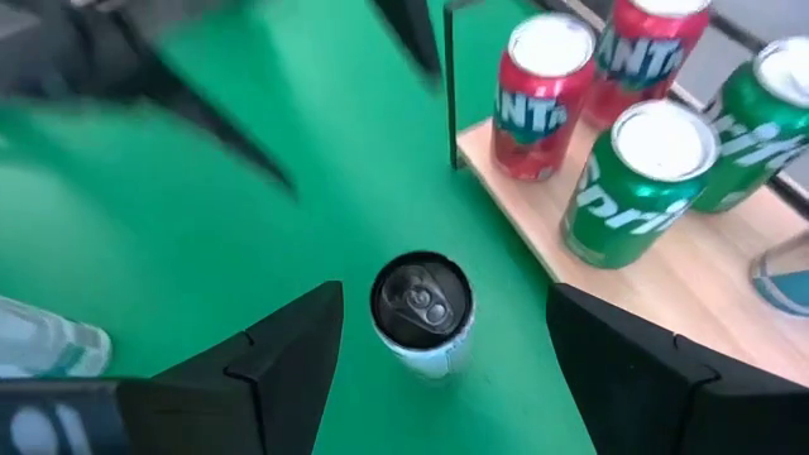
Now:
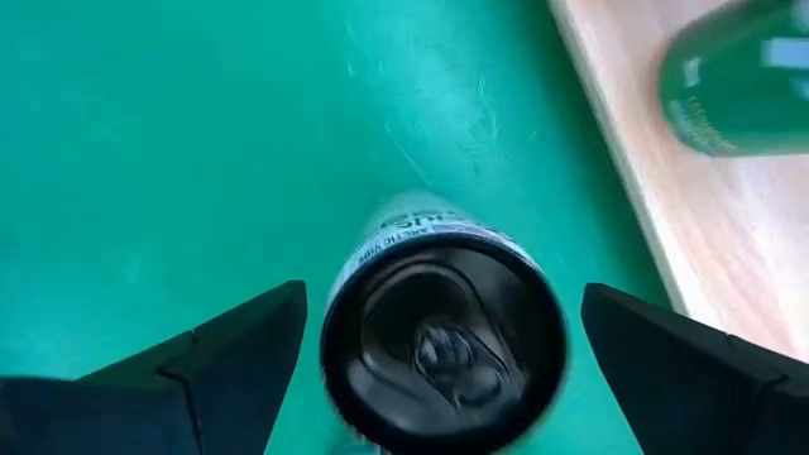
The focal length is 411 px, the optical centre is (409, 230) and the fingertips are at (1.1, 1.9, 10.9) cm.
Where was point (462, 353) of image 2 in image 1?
[430, 301]
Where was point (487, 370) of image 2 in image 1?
[439, 307]
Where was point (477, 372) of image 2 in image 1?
[435, 307]
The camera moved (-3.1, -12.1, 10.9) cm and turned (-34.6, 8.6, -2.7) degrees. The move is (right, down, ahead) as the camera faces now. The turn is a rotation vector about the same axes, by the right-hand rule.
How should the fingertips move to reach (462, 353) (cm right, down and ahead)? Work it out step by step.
Same point in image 1: (430, 301)
Lens distortion: small
Without the rotation = (430, 301) rotated by (34.6, -8.6, 2.7) degrees = (368, 39)
Shift in y = 39 − 353 = -314 px
Pixels from centre = 39 − 230 = -191 px
Depth = (focal length × move down − pixels from centre × move ahead) ÷ shift = (411 × (-12.1) − (-191) × 10.9) ÷ (-314) = (-4973.1 − (-2081.9)) ÷ (-314) = -2891.2 ÷ (-314) = 9.2 cm
Right of the camera = (x − centre x) × depth ÷ focal length = (462 − 409) × 9.2 ÷ 411 = 1.2 cm
Down from the camera = (y − centre y) × depth ÷ focal length = (353 − 230) × 9.2 ÷ 411 = 2.8 cm
From the fingertips = (right, down, depth) − fingertips = (1.2, 2.8, 9.2) − (1.1, 1.9, 10.9) = (0.1, 0.9, -1.7) cm
Between the fingers? yes
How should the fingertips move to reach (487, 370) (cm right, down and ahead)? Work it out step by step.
Same point in image 1: (439, 307)
Lens distortion: small
Without the rotation = (439, 307) rotated by (34.6, -8.6, 2.7) degrees = (378, 47)
Shift in y = 47 − 370 = -323 px
Pixels from centre = 47 − 230 = -183 px
Depth = (focal length × move down − pixels from centre × move ahead) ÷ shift = (411 × (-12.1) − (-183) × 10.9) ÷ (-323) = (-4973.1 − (-1994.7)) ÷ (-323) = -2978.4 ÷ (-323) = 9.2 cm
Right of the camera = (x − centre x) × depth ÷ focal length = (487 − 409) × 9.2 ÷ 411 = 1.7 cm
Down from the camera = (y − centre y) × depth ÷ focal length = (370 − 230) × 9.2 ÷ 411 = 3.1 cm
From the fingertips = (right, down, depth) − fingertips = (1.7, 3.1, 9.2) − (1.1, 1.9, 10.9) = (0.6, 1.2, -1.7) cm
Between the fingers? yes
